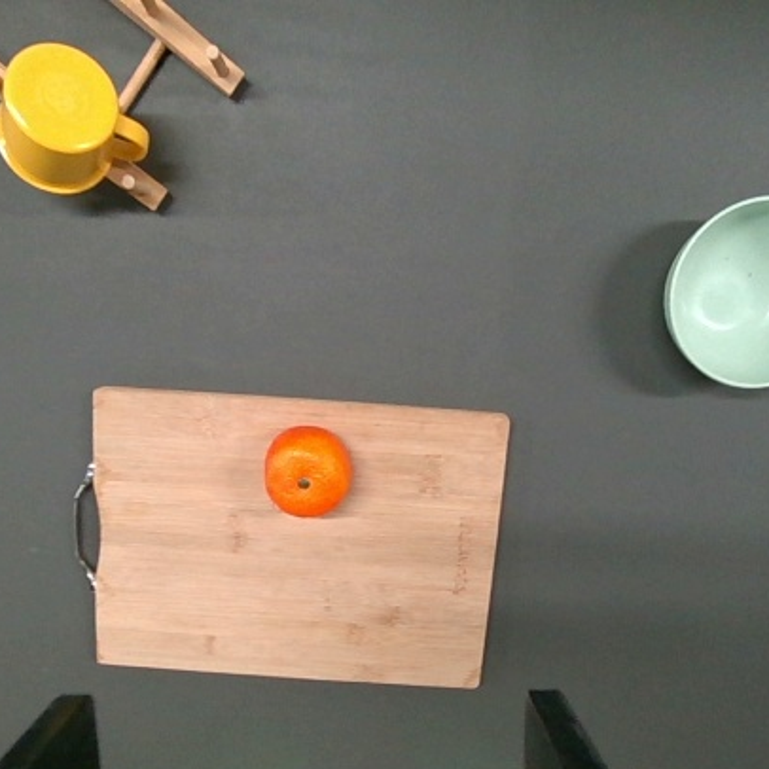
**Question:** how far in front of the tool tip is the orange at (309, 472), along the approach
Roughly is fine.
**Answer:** Around 15 in

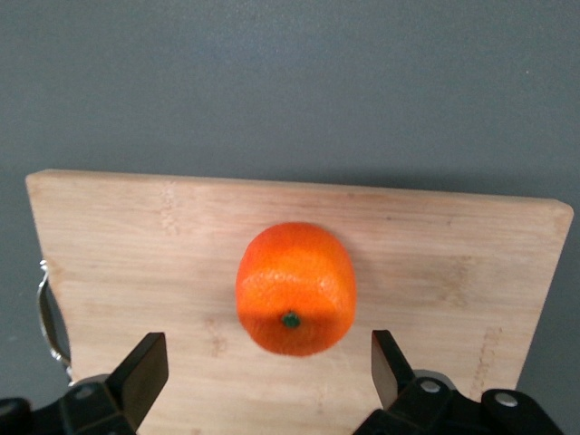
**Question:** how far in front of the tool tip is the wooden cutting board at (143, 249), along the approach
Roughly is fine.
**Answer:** Around 3 in

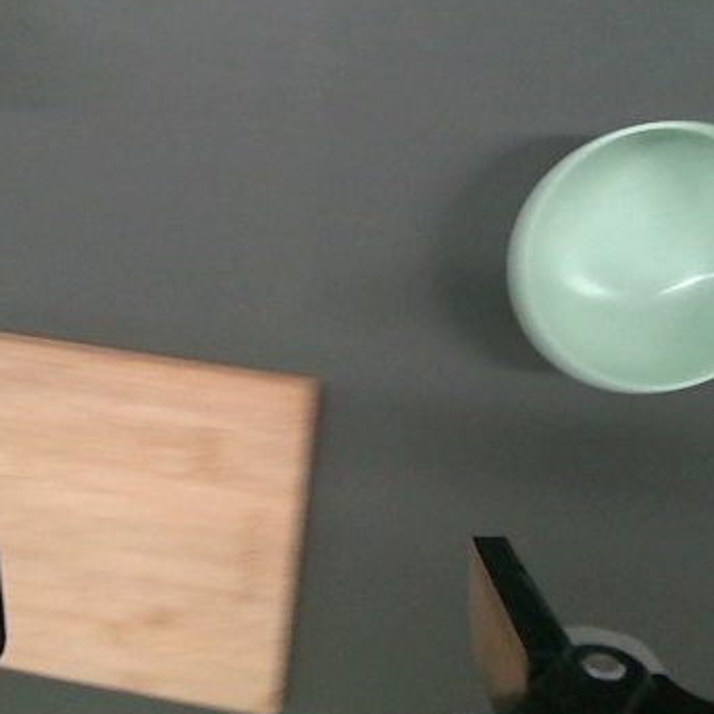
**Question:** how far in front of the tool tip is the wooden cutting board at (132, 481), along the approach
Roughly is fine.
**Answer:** Around 13 in

